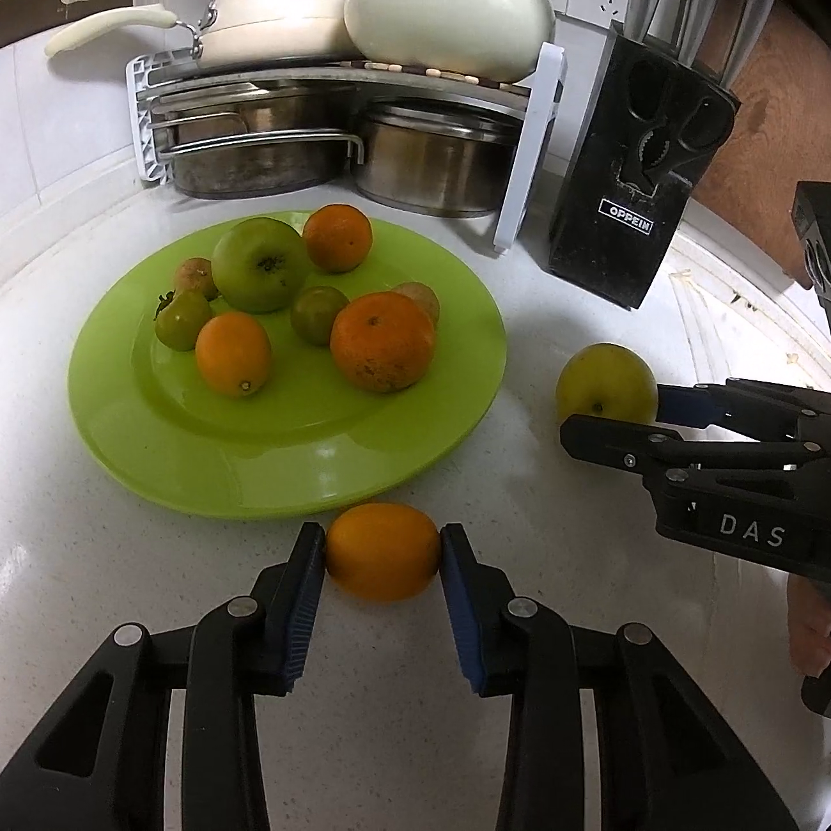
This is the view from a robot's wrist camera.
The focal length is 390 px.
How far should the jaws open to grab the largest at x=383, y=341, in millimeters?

Around 42 millimeters across.

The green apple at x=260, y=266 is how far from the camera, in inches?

That's 6.6 inches.

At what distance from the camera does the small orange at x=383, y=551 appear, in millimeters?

About 107 millimeters.

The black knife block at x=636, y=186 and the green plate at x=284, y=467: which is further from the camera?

I think the black knife block.

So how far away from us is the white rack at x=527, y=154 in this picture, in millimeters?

The camera is 187 millimeters from the white rack at x=527, y=154.

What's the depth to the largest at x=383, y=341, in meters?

Roughly 0.145 meters.

